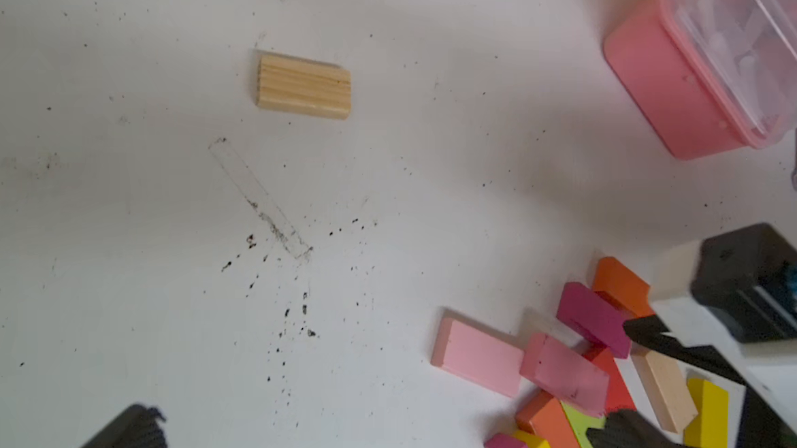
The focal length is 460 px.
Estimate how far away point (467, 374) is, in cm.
28.9
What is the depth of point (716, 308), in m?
0.186
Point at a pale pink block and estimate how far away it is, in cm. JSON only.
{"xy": [470, 353], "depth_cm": 29.3}
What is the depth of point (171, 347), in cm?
24.1
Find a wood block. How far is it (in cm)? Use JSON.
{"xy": [302, 86], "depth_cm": 29.2}
